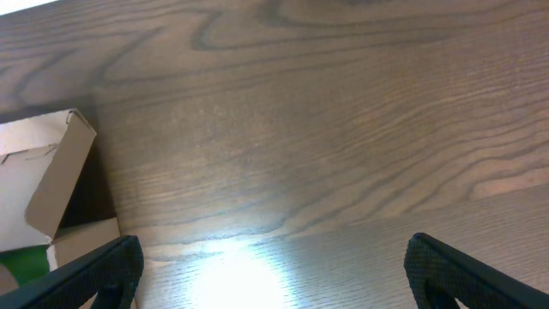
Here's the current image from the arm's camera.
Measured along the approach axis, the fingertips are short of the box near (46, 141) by 23.6 cm.
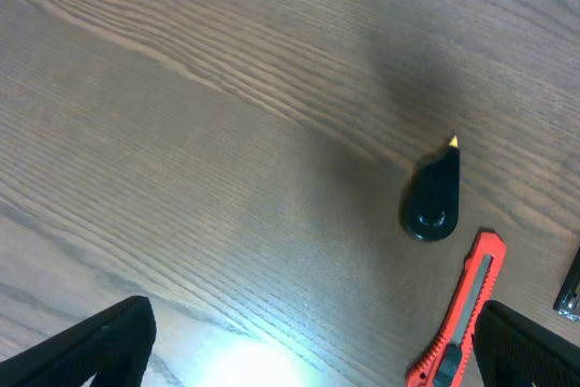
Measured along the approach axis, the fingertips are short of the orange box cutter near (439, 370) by 11.4 cm.
